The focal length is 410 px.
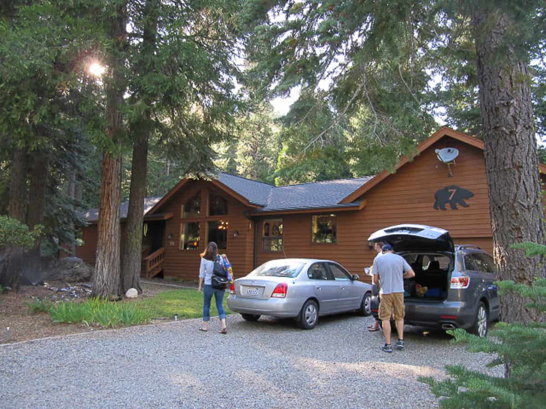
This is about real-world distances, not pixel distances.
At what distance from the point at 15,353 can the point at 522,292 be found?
284 inches

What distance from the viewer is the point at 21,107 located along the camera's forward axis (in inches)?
424

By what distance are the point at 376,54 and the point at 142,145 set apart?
10.9 m

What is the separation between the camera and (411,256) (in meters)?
8.87

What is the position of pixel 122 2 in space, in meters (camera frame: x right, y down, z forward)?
(-4.03, -5.39, 11.05)

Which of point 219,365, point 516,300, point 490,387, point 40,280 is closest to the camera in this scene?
point 490,387

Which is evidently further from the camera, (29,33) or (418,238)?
(29,33)

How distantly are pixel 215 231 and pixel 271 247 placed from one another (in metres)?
3.31

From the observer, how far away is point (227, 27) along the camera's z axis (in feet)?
44.2

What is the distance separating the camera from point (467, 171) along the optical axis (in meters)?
13.6

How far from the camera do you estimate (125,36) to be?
1283 cm

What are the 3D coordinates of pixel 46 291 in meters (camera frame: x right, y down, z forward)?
(-7.93, 3.06, 14.48)

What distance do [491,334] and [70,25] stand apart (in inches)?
443

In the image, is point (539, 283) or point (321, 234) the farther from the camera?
point (321, 234)

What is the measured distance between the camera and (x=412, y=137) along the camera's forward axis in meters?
6.91

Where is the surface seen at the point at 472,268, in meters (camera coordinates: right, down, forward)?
(3.80, 1.22, 7.88)

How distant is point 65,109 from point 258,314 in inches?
341

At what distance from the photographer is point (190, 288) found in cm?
1720

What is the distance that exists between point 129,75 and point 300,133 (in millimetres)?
6457

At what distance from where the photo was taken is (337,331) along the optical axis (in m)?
8.64

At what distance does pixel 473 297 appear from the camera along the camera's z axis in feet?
24.3

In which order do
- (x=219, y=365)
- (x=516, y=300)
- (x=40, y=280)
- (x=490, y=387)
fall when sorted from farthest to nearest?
1. (x=40, y=280)
2. (x=219, y=365)
3. (x=516, y=300)
4. (x=490, y=387)

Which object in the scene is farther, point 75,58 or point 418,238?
point 75,58
